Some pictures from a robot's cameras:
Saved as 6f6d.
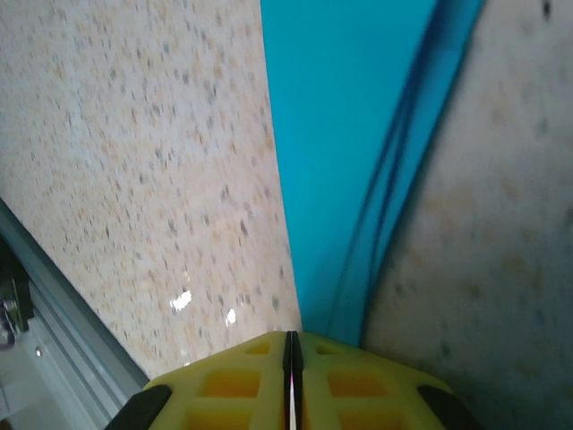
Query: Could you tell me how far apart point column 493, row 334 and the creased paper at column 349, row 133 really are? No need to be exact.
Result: 5 centimetres or so.
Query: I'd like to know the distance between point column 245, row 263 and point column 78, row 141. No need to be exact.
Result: Looks like 12 centimetres.
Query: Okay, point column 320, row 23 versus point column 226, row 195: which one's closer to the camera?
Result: Point column 320, row 23, it seems.
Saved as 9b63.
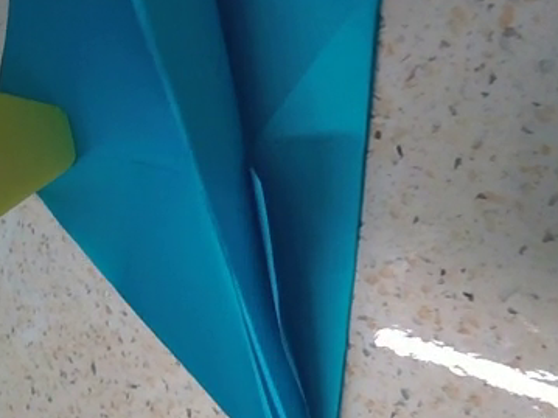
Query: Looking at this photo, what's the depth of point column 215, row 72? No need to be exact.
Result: About 16 centimetres.
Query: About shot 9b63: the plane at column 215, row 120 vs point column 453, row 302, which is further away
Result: The plane at column 215, row 120 is the farther one.
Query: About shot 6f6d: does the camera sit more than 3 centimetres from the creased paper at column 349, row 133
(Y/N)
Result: Y.
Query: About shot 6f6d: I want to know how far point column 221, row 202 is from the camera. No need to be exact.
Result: Looks like 10 centimetres.
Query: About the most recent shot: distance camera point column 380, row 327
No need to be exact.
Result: It's about 15 centimetres away.
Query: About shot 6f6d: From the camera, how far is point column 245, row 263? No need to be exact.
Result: That's 10 centimetres.
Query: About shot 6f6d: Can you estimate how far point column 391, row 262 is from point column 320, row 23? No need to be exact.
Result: Somewhere around 5 centimetres.
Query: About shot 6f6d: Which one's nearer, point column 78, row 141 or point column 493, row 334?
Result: Point column 493, row 334 is closest.
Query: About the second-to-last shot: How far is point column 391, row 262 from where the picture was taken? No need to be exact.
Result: Maybe 7 centimetres.
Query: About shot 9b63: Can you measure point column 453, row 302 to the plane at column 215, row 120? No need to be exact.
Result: Best guess: 7 centimetres.
